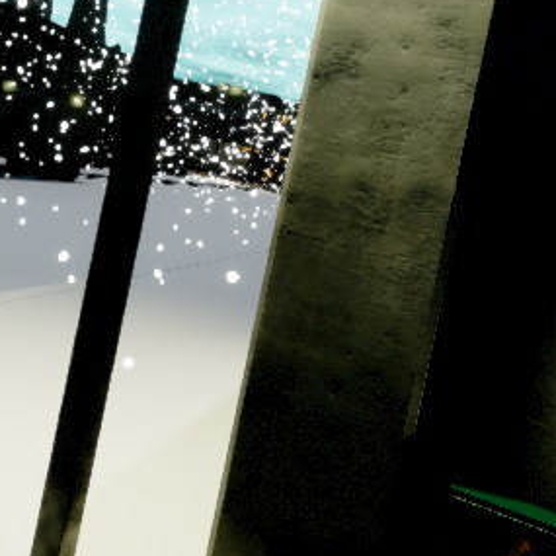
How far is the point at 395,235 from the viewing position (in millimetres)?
3490

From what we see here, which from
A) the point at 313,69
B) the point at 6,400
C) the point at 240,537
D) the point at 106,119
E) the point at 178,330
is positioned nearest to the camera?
the point at 313,69

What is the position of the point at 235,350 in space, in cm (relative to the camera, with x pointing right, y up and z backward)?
(-65, -97, -948)

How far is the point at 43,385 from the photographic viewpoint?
6.75 m

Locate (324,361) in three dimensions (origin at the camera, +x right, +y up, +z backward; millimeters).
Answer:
(252, -433, -3695)

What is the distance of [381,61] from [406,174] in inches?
25.6

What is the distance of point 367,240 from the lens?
3539 mm

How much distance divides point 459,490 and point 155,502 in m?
2.58

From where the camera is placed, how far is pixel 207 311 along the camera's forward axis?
11276 millimetres

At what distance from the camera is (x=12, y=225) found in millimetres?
16381

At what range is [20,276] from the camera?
1168cm

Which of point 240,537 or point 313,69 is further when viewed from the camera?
point 240,537

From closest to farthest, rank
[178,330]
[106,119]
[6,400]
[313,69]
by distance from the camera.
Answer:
[313,69] → [6,400] → [178,330] → [106,119]

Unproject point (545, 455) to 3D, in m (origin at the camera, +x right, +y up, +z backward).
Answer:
(1.38, -0.87, -3.61)

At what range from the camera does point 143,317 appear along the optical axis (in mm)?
9994

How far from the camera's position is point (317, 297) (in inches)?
144

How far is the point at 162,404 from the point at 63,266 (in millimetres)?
7231

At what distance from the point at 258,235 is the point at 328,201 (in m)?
22.9

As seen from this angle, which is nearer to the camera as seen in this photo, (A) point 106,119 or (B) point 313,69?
(B) point 313,69

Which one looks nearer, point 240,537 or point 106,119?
point 240,537

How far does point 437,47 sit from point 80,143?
2998 cm

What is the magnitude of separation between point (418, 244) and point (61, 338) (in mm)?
6037

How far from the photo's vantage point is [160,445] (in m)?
6.11
